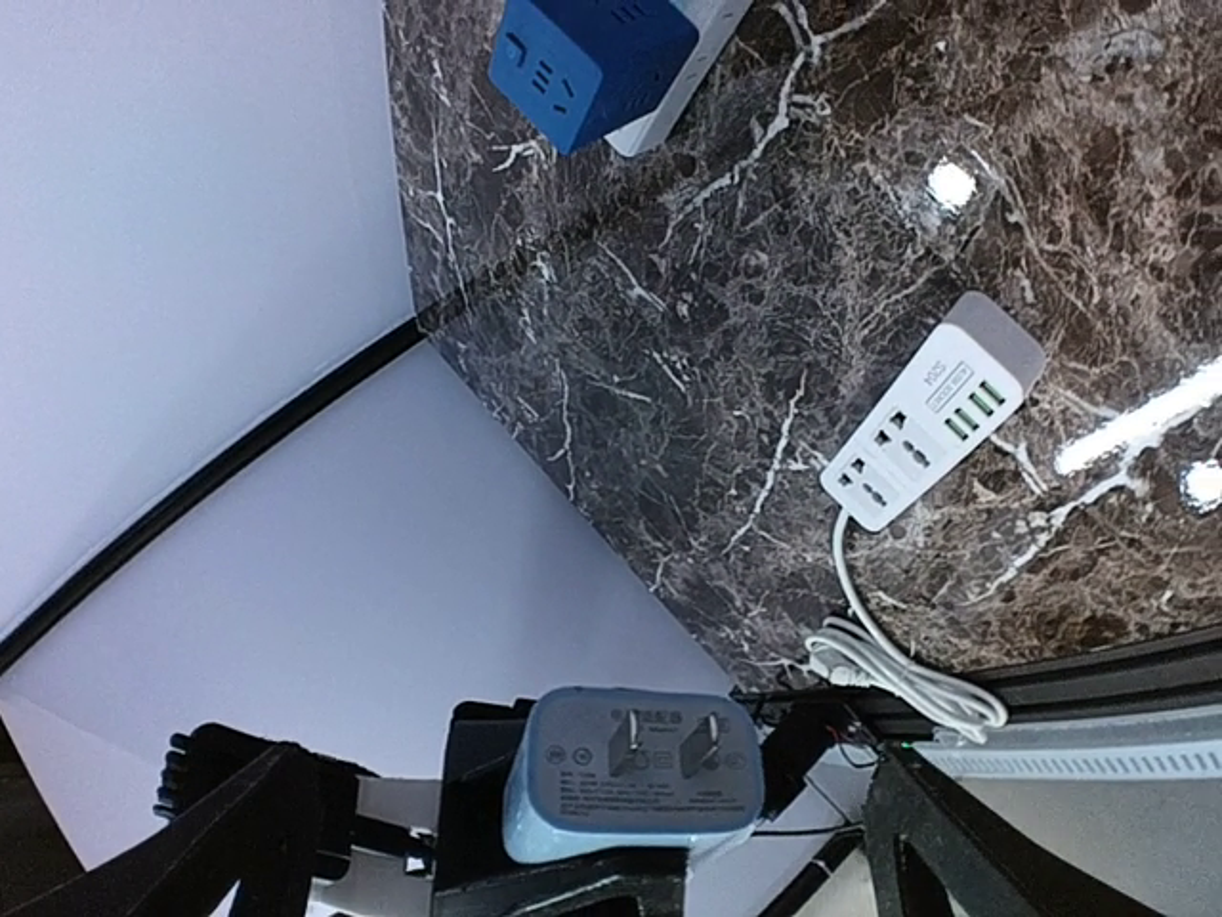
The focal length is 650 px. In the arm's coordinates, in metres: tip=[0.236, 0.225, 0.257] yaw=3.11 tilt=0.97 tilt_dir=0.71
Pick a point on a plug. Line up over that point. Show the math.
Plug: pixel (617, 768)
Spot straight below the gripper: (595, 791)
Gap right in the image ≈ -0.001 m
Gap up in the image ≈ -0.002 m
Image right, in the arm's axes = (cos(yaw), sin(yaw)) = (cos(3.11), sin(3.11)) = (-1.000, 0.032)
Image up, in the arm's axes = (-sin(yaw), cos(yaw)) = (-0.032, -1.000)
Move = gap right × image right + gap up × image up = -0.001 × (-1.000, 0.032) + (-0.002) × (-0.032, -1.000) = (0.001, 0.002) m
Target = tip + move = (0.236, 0.225) + (0.001, 0.002) = (0.237, 0.227) m
Length of the move = √(0.001² + 0.002²) = 0.002 m
Lined up already (within 0.02 m)? 0.002 < 0.02, so yes
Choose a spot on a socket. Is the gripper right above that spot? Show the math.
Socket: pixel (631, 144)
Spot straight below the gripper: (595, 791)
Gap right in the image ≈ -0.208 m, ignoring height (the point only appears right of the landing spot because of the viewpoint)
Gap up in the image ≈ -0.082 m, ignoring height (the point only appears above the landing spot because of the viewpoint)
Image right, in the arm's axes = (cos(yaw), sin(yaw)) = (cos(3.11), sin(3.11)) = (-1.000, 0.032)
Image up, in the arm's axes = (-sin(yaw), cos(yaw)) = (-0.032, -1.000)
Move = gap right × image right + gap up × image up = -0.208 × (-1.000, 0.032) + (-0.082) × (-0.032, -1.000) = (0.211, 0.075) m
Target = tip + move = (0.236, 0.225) + (0.211, 0.075) = (0.447, 0.300) m
Length of the move = √(0.211² + 0.075²) = 0.224 m
Lined up (within 0.02 m)? 0.224 ≥ 0.02, so no
